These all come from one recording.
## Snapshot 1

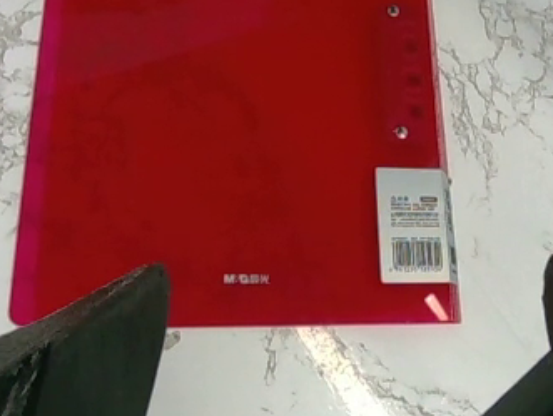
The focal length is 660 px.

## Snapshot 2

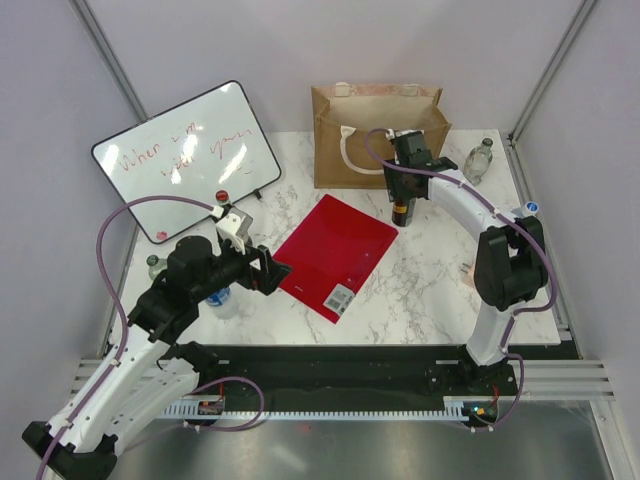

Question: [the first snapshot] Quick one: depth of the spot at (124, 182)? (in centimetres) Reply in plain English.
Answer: I'd say 36.9 centimeters.

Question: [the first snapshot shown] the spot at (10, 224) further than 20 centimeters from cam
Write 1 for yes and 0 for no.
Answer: 1

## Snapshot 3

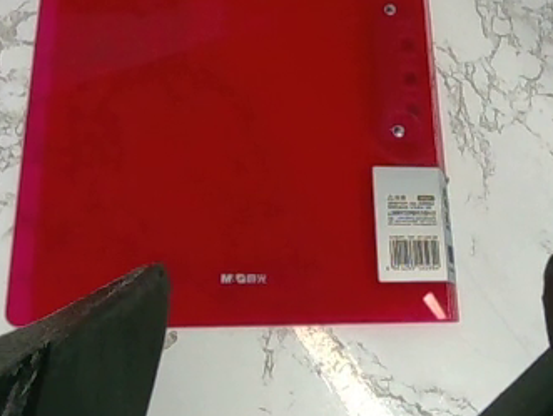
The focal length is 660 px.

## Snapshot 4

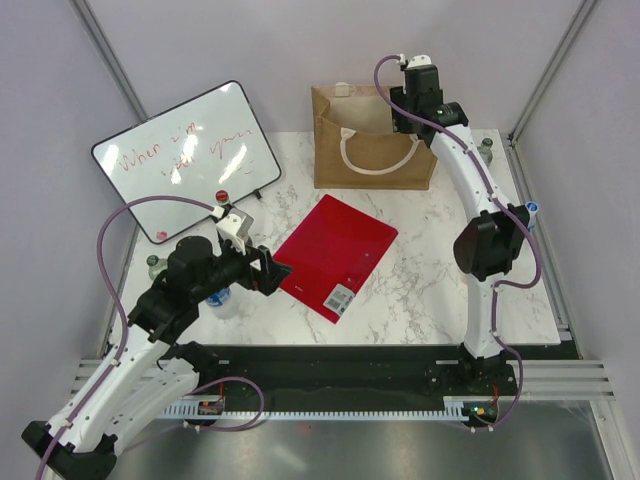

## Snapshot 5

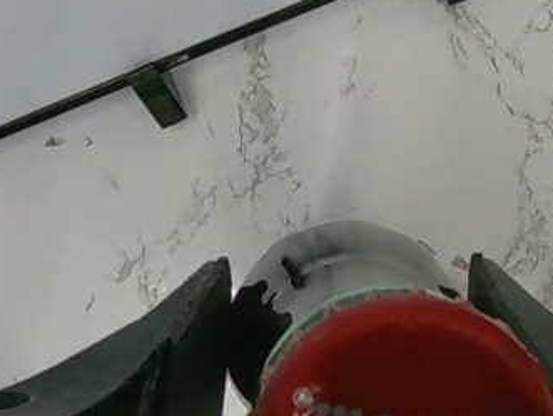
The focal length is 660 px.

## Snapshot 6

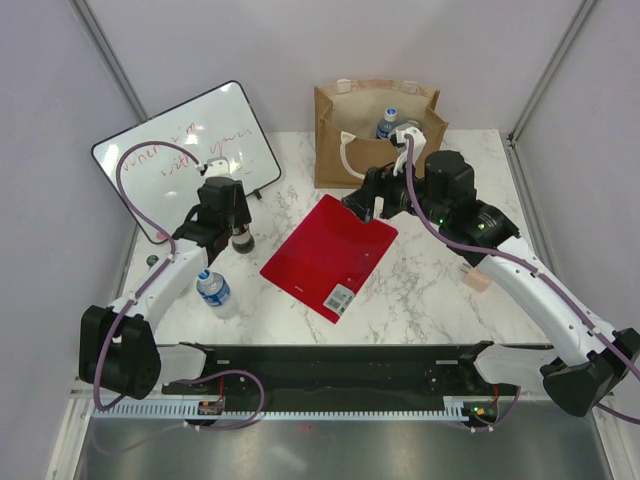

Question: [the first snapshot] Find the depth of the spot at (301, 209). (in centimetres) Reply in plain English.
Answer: Somewhere near 38.0 centimeters.

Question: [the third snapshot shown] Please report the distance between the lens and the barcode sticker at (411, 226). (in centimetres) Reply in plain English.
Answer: Around 38.3 centimeters.

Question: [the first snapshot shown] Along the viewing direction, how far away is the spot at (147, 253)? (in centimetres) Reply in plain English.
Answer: The depth is 36.0 centimeters.

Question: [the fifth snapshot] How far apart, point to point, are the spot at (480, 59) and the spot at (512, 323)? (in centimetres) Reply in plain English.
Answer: My estimate is 22.8 centimeters.

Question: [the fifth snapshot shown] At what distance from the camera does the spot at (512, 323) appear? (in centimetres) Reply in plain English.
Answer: Its depth is about 10.0 centimeters.

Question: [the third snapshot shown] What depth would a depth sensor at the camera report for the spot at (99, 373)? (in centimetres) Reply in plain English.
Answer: Maybe 11.7 centimeters.

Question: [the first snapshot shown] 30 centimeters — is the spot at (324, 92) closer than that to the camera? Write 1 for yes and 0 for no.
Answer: 0

